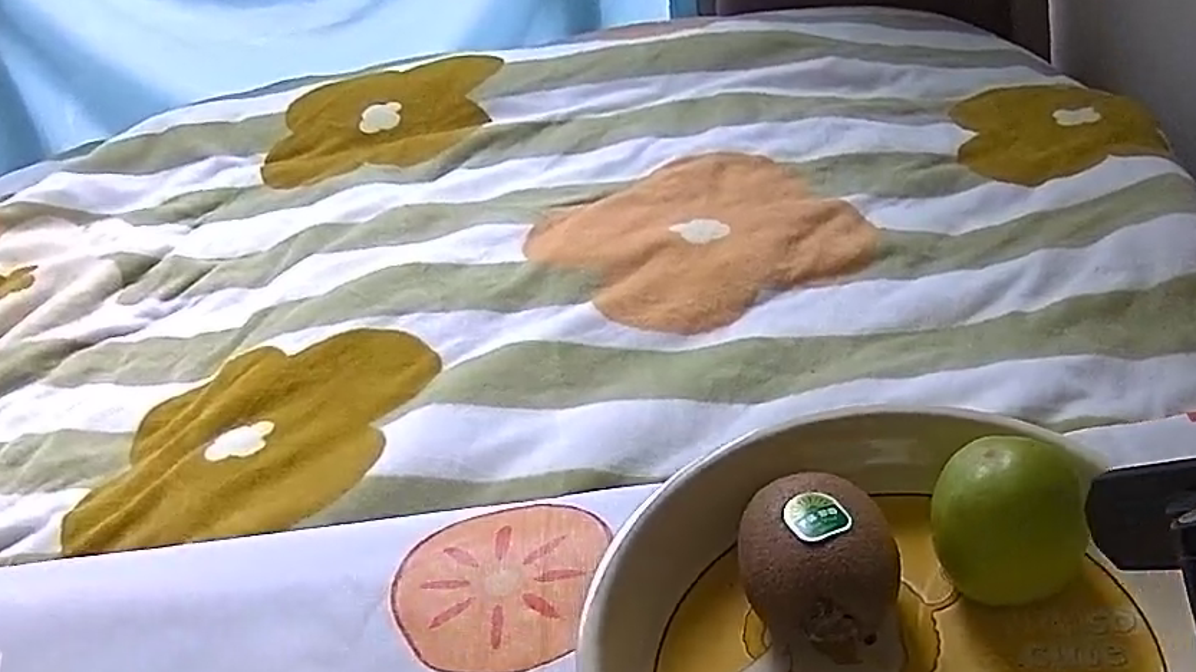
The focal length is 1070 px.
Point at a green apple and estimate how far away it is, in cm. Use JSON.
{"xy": [1010, 517], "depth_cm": 31.5}
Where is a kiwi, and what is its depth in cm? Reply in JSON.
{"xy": [819, 560], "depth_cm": 31.3}
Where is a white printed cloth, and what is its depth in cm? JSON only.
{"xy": [83, 649], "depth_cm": 37.9}
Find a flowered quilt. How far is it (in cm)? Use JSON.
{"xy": [484, 249], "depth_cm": 91.2}
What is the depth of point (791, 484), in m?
0.338
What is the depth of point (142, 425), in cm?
81.7
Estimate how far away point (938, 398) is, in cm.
69.5
